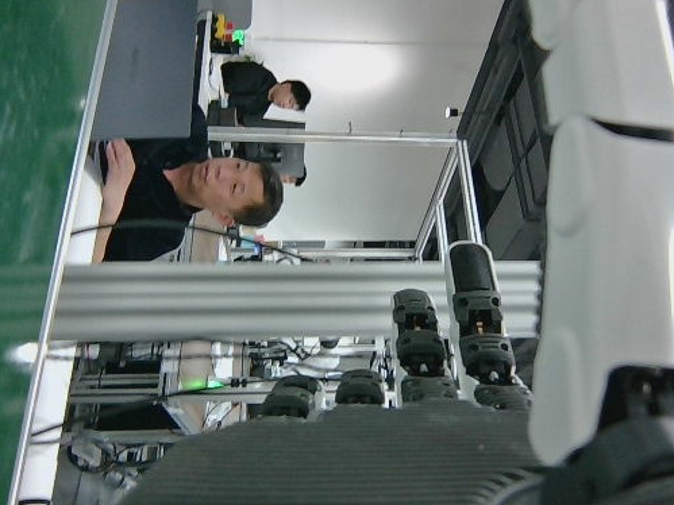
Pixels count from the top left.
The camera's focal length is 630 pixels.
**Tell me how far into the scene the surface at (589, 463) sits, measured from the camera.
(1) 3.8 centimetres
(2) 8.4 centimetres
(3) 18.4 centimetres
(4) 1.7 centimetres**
(2)

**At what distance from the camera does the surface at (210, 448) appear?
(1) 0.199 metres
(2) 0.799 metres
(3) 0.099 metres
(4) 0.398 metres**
(3)

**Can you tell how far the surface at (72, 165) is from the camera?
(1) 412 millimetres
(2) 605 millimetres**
(1)

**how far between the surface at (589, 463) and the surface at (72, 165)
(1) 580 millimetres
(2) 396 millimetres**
(2)

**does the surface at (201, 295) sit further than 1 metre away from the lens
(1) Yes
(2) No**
(2)

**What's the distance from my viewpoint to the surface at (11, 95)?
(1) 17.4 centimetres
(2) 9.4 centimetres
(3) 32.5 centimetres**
(3)

